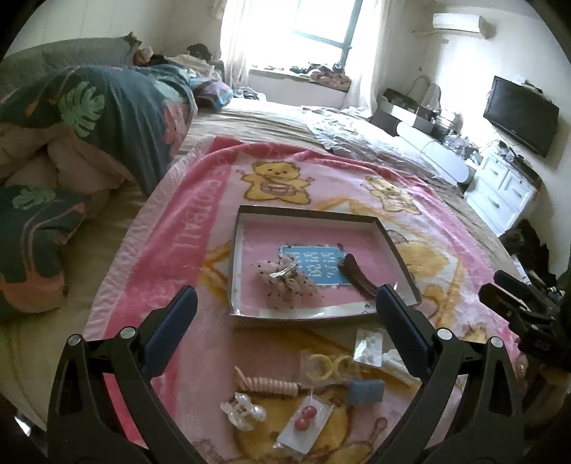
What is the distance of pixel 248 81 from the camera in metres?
2.252

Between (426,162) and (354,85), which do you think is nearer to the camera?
(426,162)

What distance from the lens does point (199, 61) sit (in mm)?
1643

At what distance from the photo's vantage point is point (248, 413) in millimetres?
164

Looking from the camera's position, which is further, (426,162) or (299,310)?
(426,162)

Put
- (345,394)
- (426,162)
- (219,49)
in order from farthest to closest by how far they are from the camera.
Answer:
(219,49), (426,162), (345,394)

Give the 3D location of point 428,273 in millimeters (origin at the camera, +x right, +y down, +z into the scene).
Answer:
(322, 102, 410)

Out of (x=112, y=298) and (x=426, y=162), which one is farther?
(x=426, y=162)

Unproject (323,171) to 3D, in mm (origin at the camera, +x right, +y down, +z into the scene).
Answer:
(120, -174, 665)

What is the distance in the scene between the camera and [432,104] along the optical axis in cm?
191.7

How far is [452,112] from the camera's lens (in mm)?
1607

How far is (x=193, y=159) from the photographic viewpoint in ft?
1.782

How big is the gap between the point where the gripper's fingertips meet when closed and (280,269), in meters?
0.190

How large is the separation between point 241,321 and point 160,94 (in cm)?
48.2

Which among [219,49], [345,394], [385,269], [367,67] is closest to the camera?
[345,394]

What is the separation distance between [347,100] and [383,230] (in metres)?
2.746

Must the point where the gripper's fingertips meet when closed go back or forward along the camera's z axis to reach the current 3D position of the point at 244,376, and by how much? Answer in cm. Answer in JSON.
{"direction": "forward", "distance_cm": 7.0}

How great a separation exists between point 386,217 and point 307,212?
0.818ft

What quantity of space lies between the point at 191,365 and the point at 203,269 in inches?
6.12

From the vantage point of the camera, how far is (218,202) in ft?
1.500

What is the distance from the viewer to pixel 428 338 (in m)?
0.064

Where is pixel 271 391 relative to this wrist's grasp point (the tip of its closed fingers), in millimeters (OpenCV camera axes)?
(-15, 148, 66)

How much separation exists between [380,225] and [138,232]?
0.488m

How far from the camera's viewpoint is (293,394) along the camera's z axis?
197 millimetres

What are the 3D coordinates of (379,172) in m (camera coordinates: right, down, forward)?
(0.357, -0.206, 0.758)

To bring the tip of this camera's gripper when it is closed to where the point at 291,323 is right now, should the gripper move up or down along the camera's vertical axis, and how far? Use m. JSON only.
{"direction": "down", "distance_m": 0.085}

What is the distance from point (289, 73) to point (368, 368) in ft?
9.781
